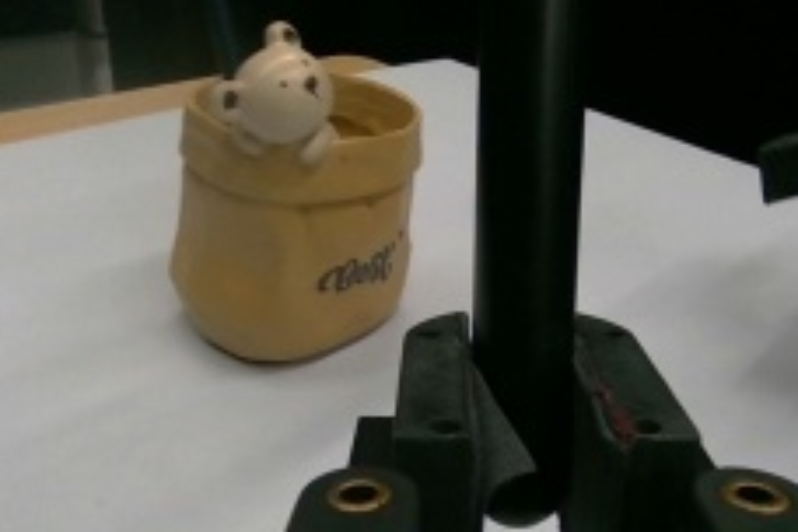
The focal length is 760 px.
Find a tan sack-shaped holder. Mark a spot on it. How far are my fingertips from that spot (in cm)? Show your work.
Where the fingertips would meet: at (503, 394), depth ~ 11.4 cm
Tan sack-shaped holder: at (292, 257), depth ~ 23.3 cm
Ahead = object depth - fingertip depth = 23.3 - 11.4 = 11.9 cm
Right of the fingertips ~ -5.5 cm
Down from the fingertips ~ -3.4 cm
Total distance = sqrt(ahead**2 + right**2 + down**2) = sqrt(11.9**2 + (-5.5)**2 + (-3.4)**2) = 13.5 cm
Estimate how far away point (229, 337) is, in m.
0.249
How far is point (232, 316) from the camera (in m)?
0.245
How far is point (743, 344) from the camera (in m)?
0.305
